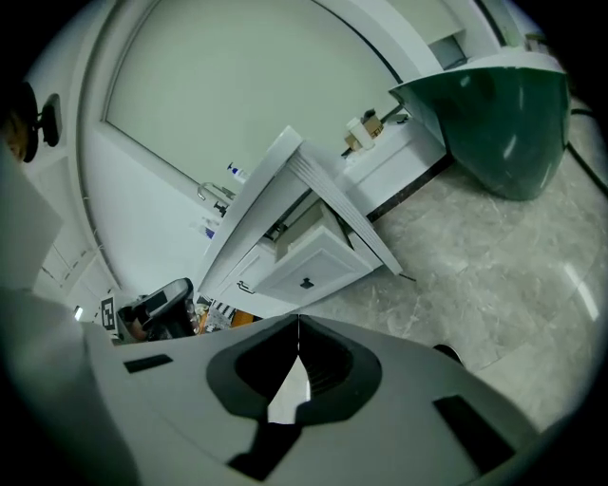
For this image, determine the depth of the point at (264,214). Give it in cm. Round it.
around 43 cm

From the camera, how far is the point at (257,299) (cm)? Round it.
around 81 cm

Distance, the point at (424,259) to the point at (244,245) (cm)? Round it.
around 83 cm

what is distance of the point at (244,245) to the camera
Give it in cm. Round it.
around 51 cm

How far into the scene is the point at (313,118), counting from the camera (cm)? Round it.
around 70 cm

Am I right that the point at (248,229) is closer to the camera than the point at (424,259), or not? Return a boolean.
true

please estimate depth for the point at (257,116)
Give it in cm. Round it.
around 67 cm

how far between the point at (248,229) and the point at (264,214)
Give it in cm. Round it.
around 9 cm

